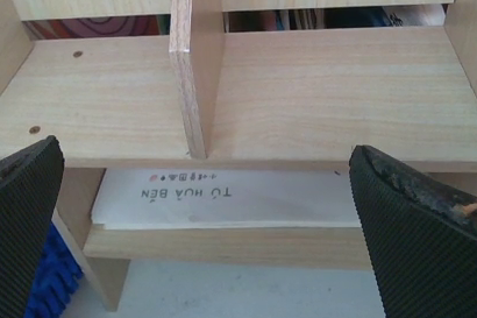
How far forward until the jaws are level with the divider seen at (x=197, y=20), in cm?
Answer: Ignoring sideways offset, the divider seen at (x=197, y=20) is ahead of the fingertips along the gripper's pointing direction by 12.6 centimetres.
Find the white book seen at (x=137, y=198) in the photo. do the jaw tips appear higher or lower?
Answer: In the photo, the jaw tips appear higher than the white book seen at (x=137, y=198).
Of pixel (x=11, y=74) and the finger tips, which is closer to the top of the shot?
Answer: Pixel (x=11, y=74) is closer to the top edge than the finger tips.
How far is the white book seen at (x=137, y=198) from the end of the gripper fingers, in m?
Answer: From the end effector fingertips to the white book seen at (x=137, y=198) it is 0.295 metres.
